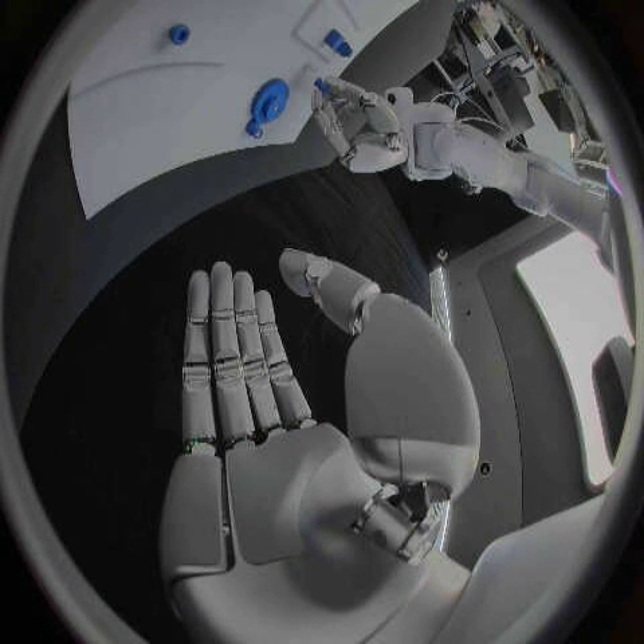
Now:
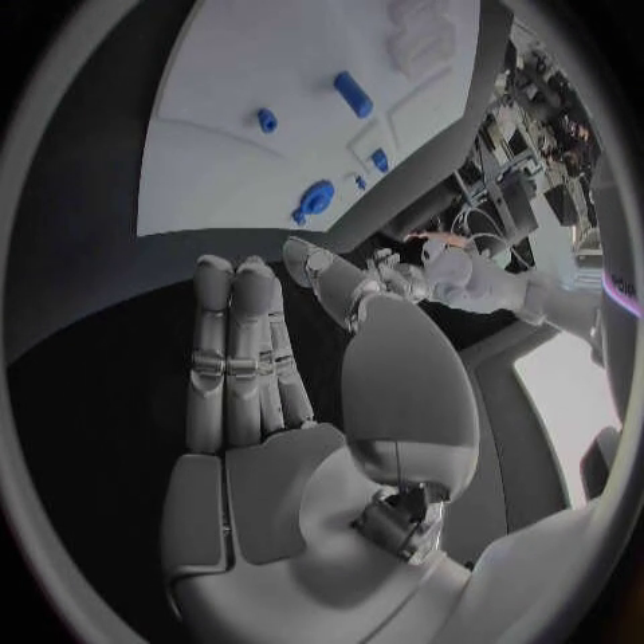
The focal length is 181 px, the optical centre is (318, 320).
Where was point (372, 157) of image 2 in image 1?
[326, 41]
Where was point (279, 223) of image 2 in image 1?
[235, 143]
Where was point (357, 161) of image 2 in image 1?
[309, 49]
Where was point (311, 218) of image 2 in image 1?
[268, 126]
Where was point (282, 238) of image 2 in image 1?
[244, 159]
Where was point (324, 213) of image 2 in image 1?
[281, 117]
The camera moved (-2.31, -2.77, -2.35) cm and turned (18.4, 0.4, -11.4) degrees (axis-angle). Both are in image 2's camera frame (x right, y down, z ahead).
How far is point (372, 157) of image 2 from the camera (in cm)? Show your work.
In image 1: (326, 41)
Lens distortion: too large to triangulate
Depth by eye ≈ 23.8 cm
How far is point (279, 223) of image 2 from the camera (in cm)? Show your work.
In image 1: (235, 143)
Lens distortion: too large to triangulate
Depth by eye ≈ 29.5 cm
